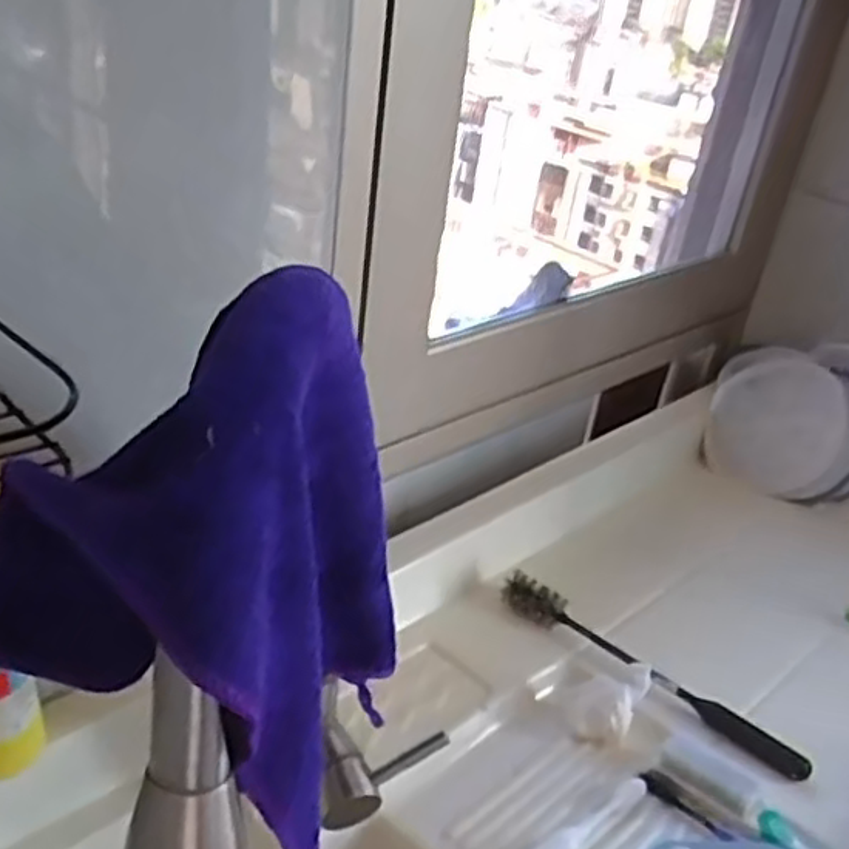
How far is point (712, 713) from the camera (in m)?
0.75
